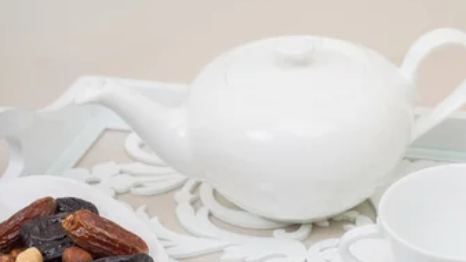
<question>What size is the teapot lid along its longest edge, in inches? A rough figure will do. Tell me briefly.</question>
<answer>Approximately 4in.</answer>
